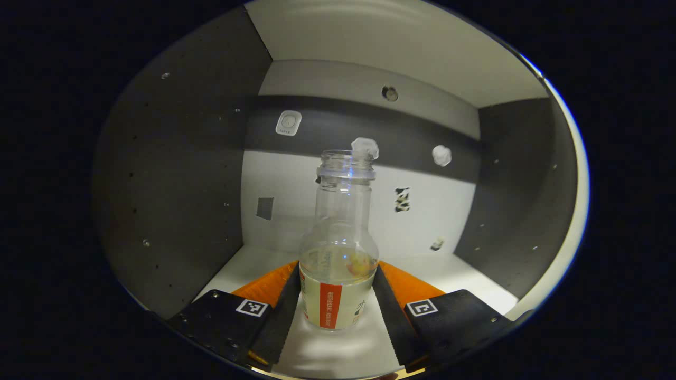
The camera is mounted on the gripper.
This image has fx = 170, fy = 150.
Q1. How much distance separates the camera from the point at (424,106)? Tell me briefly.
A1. It's roughly 25.2 centimetres from the lens.

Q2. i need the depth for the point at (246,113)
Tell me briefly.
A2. Depth: 21.3 centimetres.

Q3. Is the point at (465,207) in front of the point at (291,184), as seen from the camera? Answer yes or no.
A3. No

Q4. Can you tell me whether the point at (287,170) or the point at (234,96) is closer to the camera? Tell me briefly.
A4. Pretty sure it's the point at (234,96).

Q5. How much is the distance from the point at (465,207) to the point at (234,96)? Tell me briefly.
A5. It comes to 48.6 centimetres.

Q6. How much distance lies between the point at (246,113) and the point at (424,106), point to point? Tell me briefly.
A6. Roughly 31.9 centimetres.

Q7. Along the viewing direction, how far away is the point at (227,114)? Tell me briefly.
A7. The camera is 16.4 centimetres from the point at (227,114).

